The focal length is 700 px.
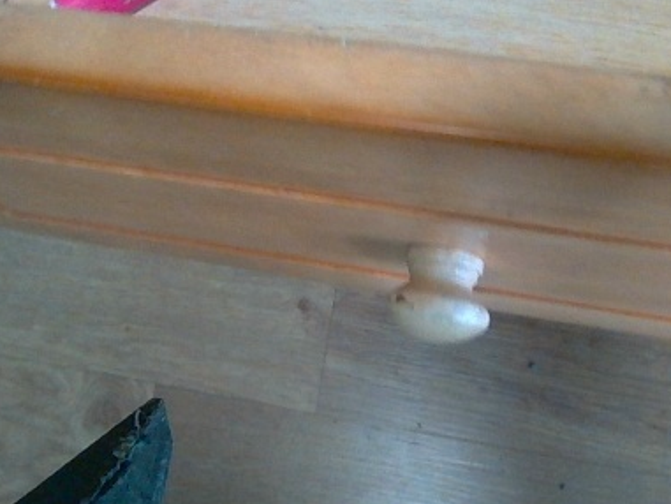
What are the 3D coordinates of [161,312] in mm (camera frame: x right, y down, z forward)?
(-130, 46, 534)

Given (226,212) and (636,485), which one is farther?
(636,485)

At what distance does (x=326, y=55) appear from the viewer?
0.106m

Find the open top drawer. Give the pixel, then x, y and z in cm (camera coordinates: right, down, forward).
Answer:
(386,147), at (0.8, -1.7, 11.2)

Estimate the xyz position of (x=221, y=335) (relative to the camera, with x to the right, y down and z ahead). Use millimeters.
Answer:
(-83, 62, 521)

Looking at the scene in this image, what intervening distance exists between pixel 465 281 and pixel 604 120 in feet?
0.222

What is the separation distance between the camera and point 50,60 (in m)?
0.114

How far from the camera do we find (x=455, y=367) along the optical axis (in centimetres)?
48.3

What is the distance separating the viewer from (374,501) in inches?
18.58

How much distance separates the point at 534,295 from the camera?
192 millimetres

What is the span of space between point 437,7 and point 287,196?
0.366 feet

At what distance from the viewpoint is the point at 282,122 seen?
0.363ft

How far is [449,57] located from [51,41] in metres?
0.063

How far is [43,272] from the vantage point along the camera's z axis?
1.836 feet

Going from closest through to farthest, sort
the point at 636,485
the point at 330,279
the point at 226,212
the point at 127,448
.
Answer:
the point at 127,448 → the point at 226,212 → the point at 330,279 → the point at 636,485

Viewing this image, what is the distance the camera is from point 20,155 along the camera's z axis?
0.160 metres

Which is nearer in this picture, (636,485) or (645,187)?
(645,187)

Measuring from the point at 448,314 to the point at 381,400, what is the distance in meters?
0.340
